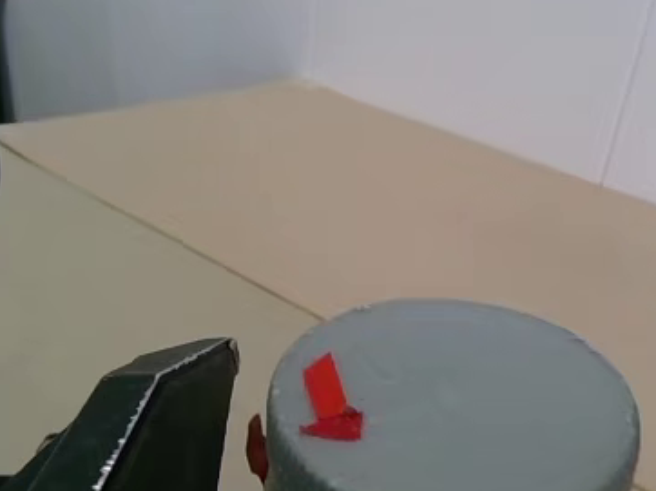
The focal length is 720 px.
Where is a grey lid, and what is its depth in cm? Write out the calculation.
Position in the image: (493, 459)
Opposite edges: (268, 411), (633, 463)
Size in pixels = √((633 - 268)² + (463 - 411)²) = 369 px
Actual size ≈ 4.1 cm
Depth = focal length · actual size / size in pixels = 720 · 4.1 / 369 = 8.0 cm
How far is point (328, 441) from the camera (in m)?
0.08
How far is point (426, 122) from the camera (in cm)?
82.1
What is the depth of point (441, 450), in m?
0.07
